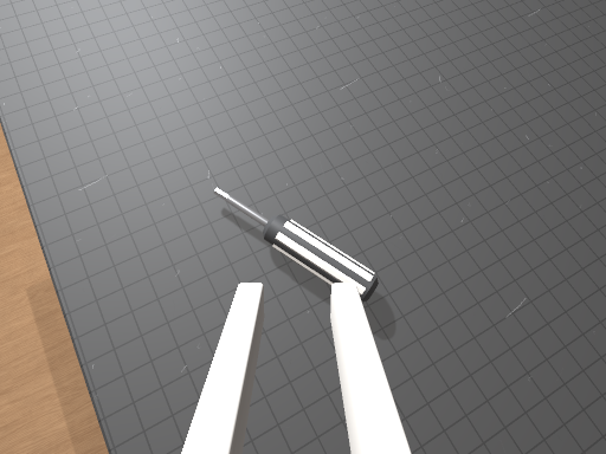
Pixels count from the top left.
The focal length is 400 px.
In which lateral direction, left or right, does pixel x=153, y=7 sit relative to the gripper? left
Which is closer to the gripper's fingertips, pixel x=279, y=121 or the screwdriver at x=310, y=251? The screwdriver at x=310, y=251 is the closer one.
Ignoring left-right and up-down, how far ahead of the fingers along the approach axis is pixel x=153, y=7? Close to 0.233 m.
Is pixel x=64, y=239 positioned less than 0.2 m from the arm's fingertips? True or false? true
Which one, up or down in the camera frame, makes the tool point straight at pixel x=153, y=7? Up, toward pixel x=153, y=7.
